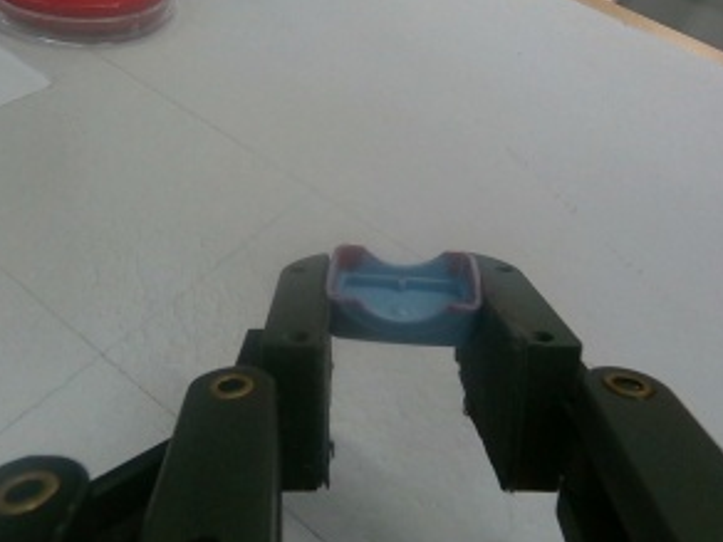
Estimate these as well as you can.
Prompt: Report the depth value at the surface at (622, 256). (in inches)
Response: The depth of the surface at (622, 256) is 8.3 inches.

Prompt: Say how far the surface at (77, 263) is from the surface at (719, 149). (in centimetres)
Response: The surface at (77, 263) and the surface at (719, 149) sit about 30.3 centimetres from each other.

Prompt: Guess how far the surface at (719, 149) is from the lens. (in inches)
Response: In this image, the depth of the surface at (719, 149) is roughly 11.1 inches.

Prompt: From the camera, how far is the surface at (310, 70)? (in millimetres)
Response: The surface at (310, 70) has a depth from the camera of 247 millimetres.

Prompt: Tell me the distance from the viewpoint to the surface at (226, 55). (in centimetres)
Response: The distance between the lens and the surface at (226, 55) is 24.0 centimetres.

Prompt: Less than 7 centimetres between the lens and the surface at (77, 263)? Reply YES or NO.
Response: NO

